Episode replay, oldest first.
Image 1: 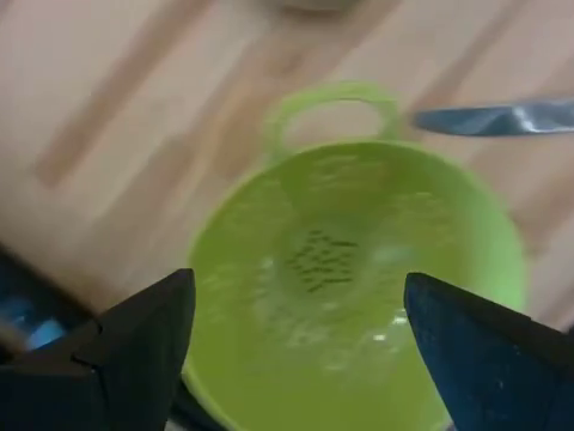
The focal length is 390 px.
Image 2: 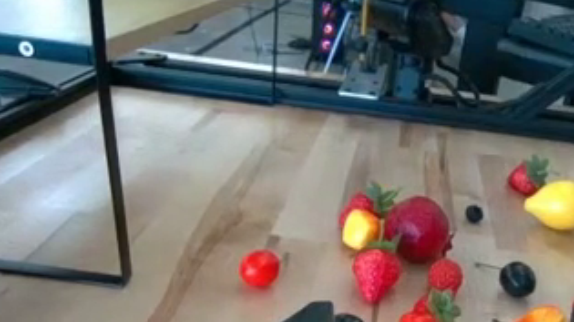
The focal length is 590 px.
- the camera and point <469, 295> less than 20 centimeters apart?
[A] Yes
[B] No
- B
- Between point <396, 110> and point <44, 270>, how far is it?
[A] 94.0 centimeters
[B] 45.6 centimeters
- B
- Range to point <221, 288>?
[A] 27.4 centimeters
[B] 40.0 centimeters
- B
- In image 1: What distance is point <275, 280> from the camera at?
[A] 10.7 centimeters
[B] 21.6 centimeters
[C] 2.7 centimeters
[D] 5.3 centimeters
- B
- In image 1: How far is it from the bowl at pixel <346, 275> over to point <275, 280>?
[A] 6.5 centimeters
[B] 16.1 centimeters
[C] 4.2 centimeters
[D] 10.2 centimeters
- C
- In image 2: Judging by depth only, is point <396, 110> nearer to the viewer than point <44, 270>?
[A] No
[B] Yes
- A
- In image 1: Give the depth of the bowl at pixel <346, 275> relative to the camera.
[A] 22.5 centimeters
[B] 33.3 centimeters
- A
